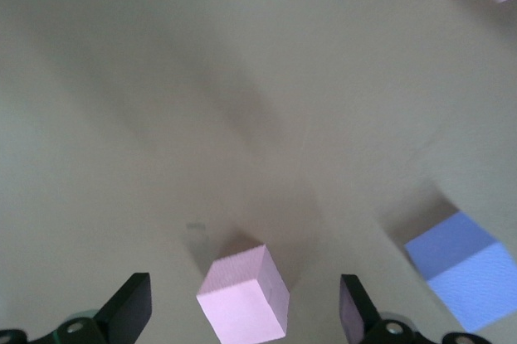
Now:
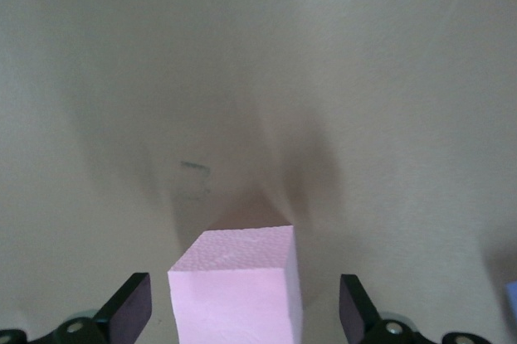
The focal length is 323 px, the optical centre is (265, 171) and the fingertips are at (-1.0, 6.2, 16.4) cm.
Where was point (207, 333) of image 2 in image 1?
[225, 324]
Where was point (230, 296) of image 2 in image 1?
[231, 302]
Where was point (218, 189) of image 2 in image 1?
[213, 235]
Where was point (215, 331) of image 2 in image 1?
[232, 321]
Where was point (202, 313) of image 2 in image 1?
[222, 313]
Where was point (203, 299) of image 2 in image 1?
[220, 306]
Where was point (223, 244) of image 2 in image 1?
[225, 269]
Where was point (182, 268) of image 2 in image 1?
[203, 293]
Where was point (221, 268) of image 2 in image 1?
[224, 287]
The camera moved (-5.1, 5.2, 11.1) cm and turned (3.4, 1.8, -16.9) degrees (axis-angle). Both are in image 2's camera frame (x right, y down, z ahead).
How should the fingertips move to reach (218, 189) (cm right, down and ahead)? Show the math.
In image 1: (213, 235)
Lens distortion: small
Corrected for the turn = (213, 235) rotated by (-3.4, -1.8, 16.9) degrees = (182, 236)
Parallax in y = 236 - 189 = 47 px
Pixels from centre = 236 - 171 = 65 px
Depth = (focal length * move down - pixels from centre * move ahead) / parallax = (323 * 5.2 - 65 * 11.1) / 47 = (1679.6 - 721.5) / 47 = 958.1 / 47 = 20.4 cm
Right of the camera = (x - centre x) * depth / focal length = (218 - 265) * 20.4 / 323 = -3.0 cm
Down from the camera = (y - centre y) * depth / focal length = (189 - 171) * 20.4 / 323 = 1.1 cm
Offset = (right, down, depth) - fingertips = (-3.0, 1.1, 20.4) - (-1.0, 6.2, 16.4) = (-2.0, -5.1, 4.0) cm
Between the fingers? no
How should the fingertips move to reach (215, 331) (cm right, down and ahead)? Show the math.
In image 1: (232, 321)
Lens distortion: small
Corrected for the turn = (232, 321) rotated by (-3.4, -1.8, 16.9) degrees = (174, 327)
Parallax in x = 174 - 215 = -41 px
Pixels from centre = 174 - 265 = -91 px
Depth = (focal length * move right - pixels from centre * move ahead) / parallax = (323 * (-5.1) - (-91) * 11.1) / (-41) = (-1647.3 - (-1010.1)) / (-41) = -637.2 / (-41) = 15.5 cm
Right of the camera = (x - centre x) * depth / focal length = (215 - 265) * 15.5 / 323 = -2.4 cm
Down from the camera = (y - centre y) * depth / focal length = (331 - 171) * 15.5 / 323 = 7.7 cm
Offset = (right, down, depth) - fingertips = (-2.4, 7.7, 15.5) - (-1.0, 6.2, 16.4) = (-1.4, 1.5, -0.9) cm
Between the fingers? maybe
